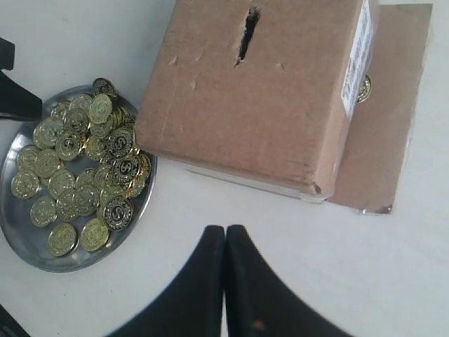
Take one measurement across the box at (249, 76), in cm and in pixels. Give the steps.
Physical size ≈ 14.4 cm
Opposite edges: (160, 53), (354, 104)
Size in the image = √((354 − 160)² + (104 − 53)²) = 201 px
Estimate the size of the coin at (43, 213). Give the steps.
Physical size ≈ 3.2 cm
Opposite edges: (43, 196), (43, 226)
Size in the image = 226 − 196 = 30 px
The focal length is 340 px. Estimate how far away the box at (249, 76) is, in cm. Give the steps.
Distance from the camera = focal length × physical size / size in the image = 340 × 14.4 / 201 = 24.4 cm
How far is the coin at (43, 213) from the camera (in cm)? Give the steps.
Distance from the camera = focal length × physical size / size in the image = 340 × 3.2 / 30 = 36.3 cm
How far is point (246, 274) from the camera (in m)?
0.084
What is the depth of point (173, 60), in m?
0.249
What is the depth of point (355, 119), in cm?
30.8
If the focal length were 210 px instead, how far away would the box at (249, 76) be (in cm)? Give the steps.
Distance from the camera = focal length × physical size / size in the image = 210 × 14.4 / 201 = 15.0 cm
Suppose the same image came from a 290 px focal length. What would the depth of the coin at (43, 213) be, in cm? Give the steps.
Distance from the camera = focal length × physical size / size in the image = 290 × 3.2 / 30 = 30.9 cm
